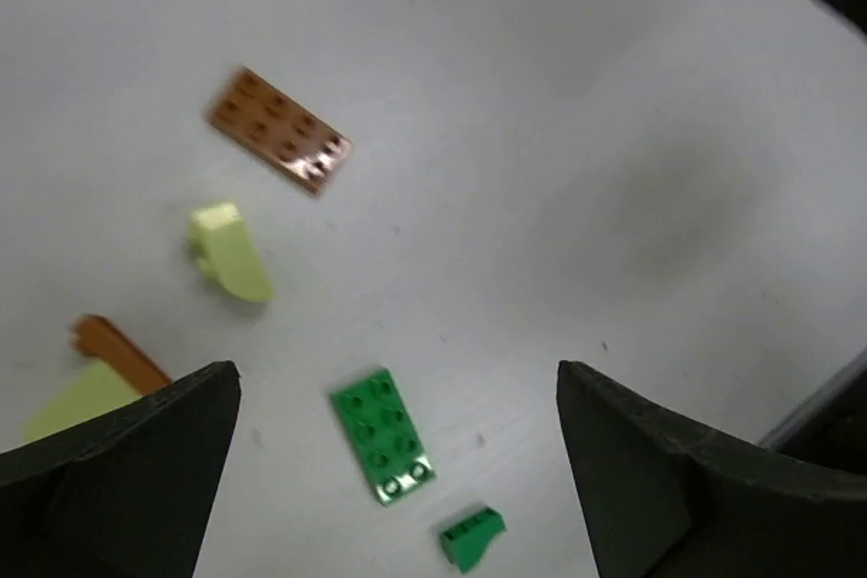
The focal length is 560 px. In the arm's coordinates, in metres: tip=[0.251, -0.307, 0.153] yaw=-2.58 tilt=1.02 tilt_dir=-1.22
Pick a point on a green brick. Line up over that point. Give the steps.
Green brick: pixel (372, 410)
Spot straight below the gripper: (316, 371)
Offset right in the image ≈ 0.027 m
Offset up in the image ≈ -0.019 m
Image right, in the arm's axes = (cos(yaw), sin(yaw)) = (cos(-2.58), sin(-2.58)) = (-0.846, -0.533)
Image up, in the arm's axes = (-sin(yaw), cos(yaw)) = (0.533, -0.846)
Move = offset right · image right + offset up · image up = 0.027 · (-0.846, -0.533) + (-0.019) · (0.533, -0.846) = (-0.033, 0.002) m
Target = tip + move = (0.251, -0.307) + (-0.033, 0.002) = (0.218, -0.305) m
Distance to move = √((-0.033)² + 0.002²) = 0.033 m
Already lined up (within 0.02 m)? 0.033 ≥ 0.02, so no
